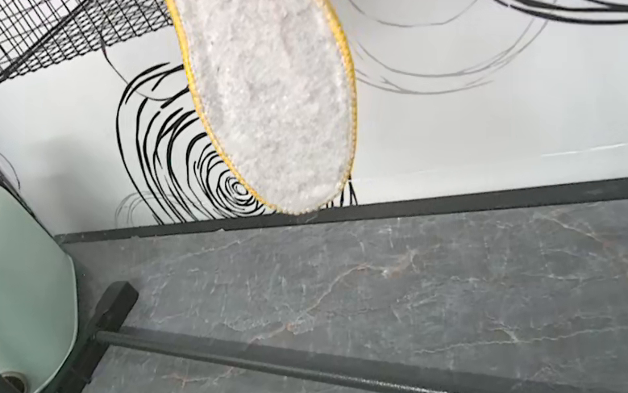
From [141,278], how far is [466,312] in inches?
15.20

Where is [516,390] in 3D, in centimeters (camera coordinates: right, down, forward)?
(12.6, 11.3, 38.5)

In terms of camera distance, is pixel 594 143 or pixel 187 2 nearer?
pixel 187 2

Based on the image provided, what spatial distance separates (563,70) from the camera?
17.94 inches

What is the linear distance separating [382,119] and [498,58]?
11.9cm

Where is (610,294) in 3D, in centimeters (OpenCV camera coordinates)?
(19.4, 5.8, 40.2)

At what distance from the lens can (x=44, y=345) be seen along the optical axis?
0.551 metres

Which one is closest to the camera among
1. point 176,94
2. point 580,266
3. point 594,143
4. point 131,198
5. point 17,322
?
point 580,266

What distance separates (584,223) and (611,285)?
5.5 cm

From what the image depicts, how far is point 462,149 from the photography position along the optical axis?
52.7 centimetres

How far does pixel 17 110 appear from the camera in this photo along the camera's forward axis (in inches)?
27.54

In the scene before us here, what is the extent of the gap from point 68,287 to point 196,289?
0.567 feet

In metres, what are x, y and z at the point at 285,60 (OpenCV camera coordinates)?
(-0.014, -0.058, 0.242)

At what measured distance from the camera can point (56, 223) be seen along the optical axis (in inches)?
33.34

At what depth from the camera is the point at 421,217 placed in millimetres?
522

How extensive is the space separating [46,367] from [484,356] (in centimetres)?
42.6

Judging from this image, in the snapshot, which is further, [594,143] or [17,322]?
[17,322]

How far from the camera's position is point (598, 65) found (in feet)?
1.462

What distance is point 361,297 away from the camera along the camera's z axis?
487 millimetres

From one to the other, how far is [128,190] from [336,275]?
361 millimetres

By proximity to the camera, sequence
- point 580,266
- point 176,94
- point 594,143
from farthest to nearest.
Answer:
point 176,94 → point 594,143 → point 580,266

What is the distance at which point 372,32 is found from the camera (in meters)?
0.483

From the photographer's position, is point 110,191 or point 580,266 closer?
point 580,266
